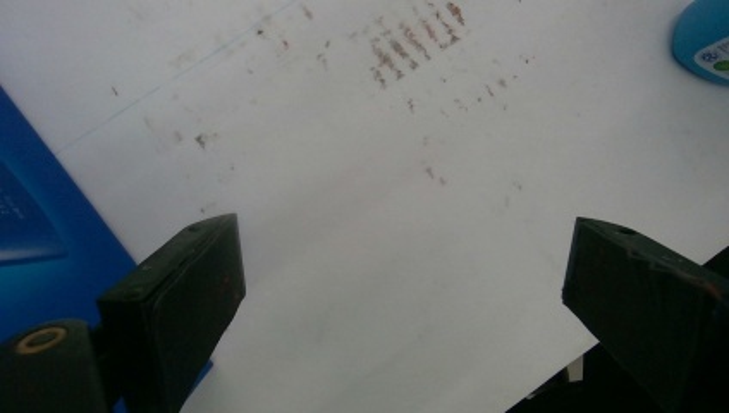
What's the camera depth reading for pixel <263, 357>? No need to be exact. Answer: The camera depth at pixel <263, 357> is 22 centimetres.
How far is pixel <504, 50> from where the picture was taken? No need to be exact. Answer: The distance from the camera to pixel <504, 50> comes out to 24 centimetres.
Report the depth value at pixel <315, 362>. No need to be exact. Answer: The z-distance from the camera to pixel <315, 362> is 23 centimetres.
